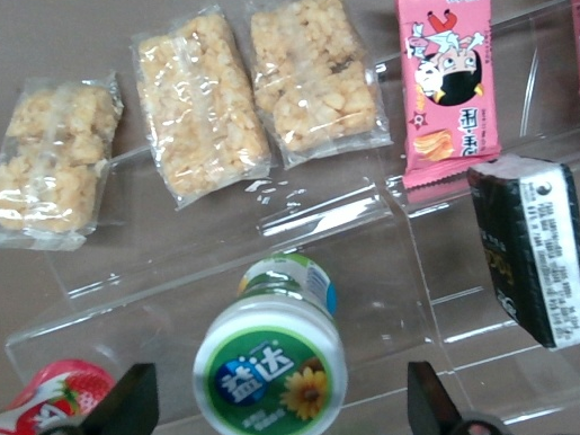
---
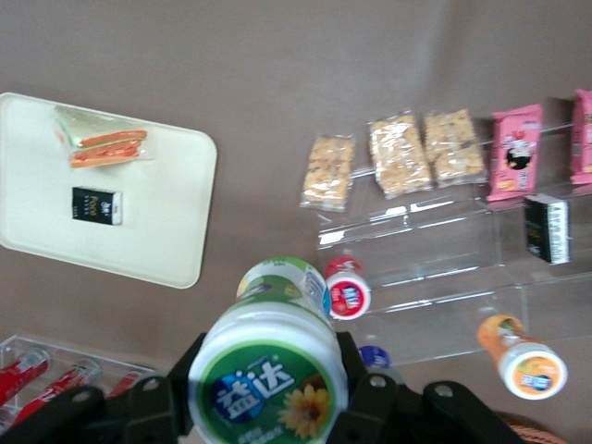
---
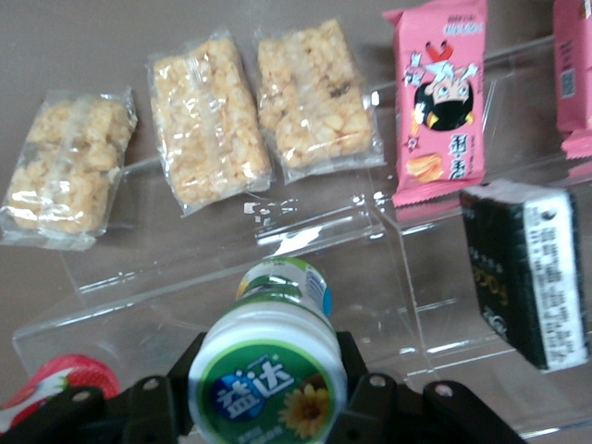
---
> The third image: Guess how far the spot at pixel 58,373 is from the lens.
19.2 centimeters.
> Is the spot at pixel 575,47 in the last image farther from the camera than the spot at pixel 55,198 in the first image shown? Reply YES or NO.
NO.
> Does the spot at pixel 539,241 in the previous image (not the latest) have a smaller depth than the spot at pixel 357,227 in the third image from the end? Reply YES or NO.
NO.
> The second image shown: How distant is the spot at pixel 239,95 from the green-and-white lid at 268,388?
49.9 centimeters.
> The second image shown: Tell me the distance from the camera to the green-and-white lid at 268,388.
11.8 centimeters.
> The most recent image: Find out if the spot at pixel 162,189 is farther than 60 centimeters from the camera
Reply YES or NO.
NO.
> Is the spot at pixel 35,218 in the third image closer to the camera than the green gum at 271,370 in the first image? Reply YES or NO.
NO.
